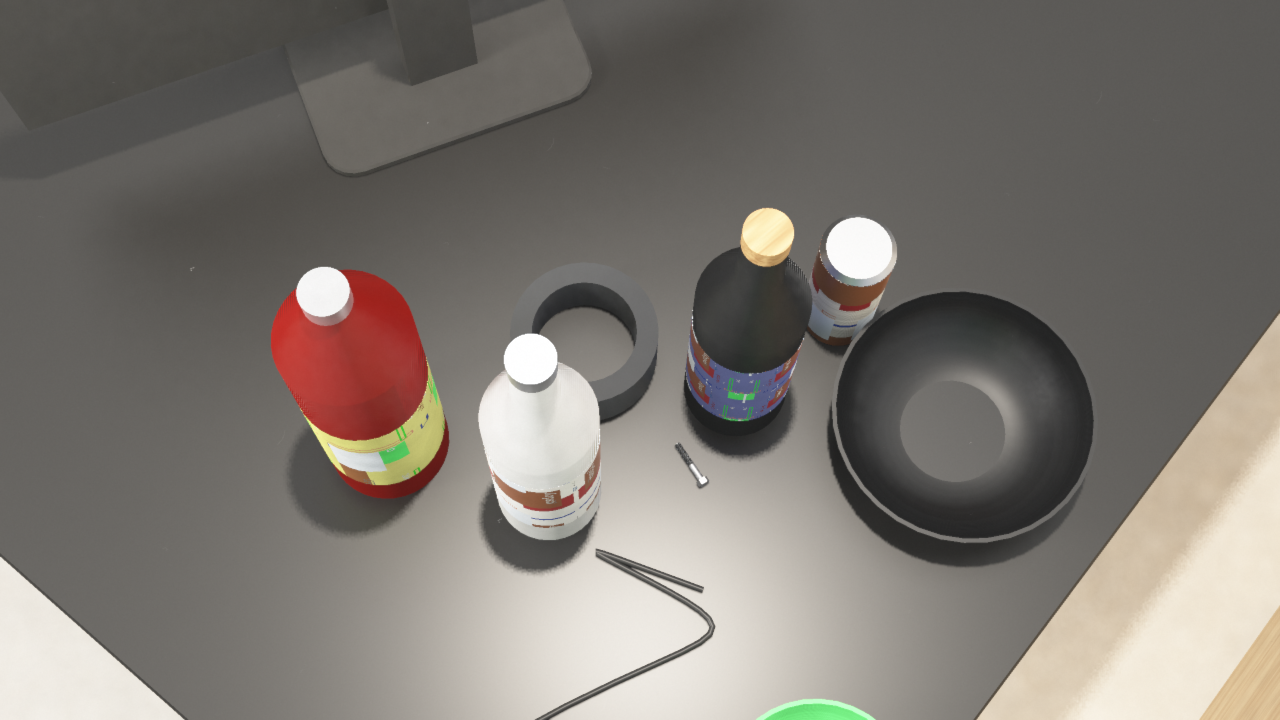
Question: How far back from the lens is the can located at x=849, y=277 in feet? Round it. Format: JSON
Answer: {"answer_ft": 4}

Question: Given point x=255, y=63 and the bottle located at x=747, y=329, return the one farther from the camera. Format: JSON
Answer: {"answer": "point x=255, y=63"}

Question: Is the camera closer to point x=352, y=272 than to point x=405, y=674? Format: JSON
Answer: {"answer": true}

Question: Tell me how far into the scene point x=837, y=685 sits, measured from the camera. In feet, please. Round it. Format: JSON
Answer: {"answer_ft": 4}

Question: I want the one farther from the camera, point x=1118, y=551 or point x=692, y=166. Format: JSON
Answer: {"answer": "point x=1118, y=551"}

